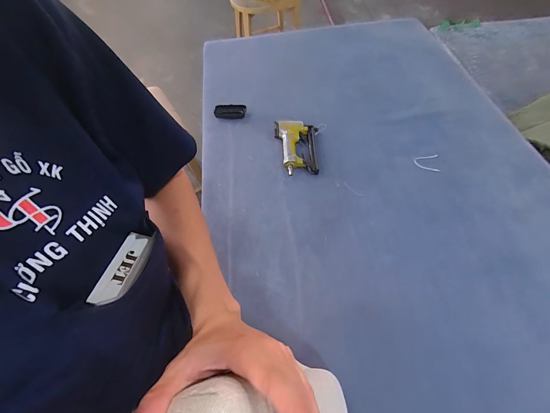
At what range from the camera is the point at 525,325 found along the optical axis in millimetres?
553

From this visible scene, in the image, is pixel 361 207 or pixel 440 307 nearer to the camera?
pixel 440 307

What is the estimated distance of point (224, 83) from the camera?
135.0cm

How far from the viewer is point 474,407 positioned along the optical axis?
46.6cm

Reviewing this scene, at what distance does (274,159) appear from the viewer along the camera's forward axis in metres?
0.800

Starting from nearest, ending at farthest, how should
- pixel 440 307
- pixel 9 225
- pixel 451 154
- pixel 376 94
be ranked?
pixel 9 225 → pixel 440 307 → pixel 451 154 → pixel 376 94

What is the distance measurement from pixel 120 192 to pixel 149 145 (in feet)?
0.298

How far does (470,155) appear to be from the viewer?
0.813 meters

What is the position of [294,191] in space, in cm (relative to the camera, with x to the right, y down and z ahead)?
(5.5, -4.2, 73.7)

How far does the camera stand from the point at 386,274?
0.614 meters

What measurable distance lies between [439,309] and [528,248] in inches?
12.10

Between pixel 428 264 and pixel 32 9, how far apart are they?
73.8cm

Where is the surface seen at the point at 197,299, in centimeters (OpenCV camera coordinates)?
(-8.2, 9.7, 27.5)

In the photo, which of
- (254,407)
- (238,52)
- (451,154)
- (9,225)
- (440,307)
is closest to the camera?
(9,225)

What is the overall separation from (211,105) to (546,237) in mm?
1393

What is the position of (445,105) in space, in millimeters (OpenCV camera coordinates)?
(628, -371, 964)

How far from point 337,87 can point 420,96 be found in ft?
1.002

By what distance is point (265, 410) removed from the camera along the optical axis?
7.09 inches

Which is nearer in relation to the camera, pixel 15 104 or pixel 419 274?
pixel 15 104

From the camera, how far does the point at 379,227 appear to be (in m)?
0.669

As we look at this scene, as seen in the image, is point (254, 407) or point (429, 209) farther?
point (429, 209)

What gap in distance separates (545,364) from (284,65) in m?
1.237

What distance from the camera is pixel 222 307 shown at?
0.274 meters
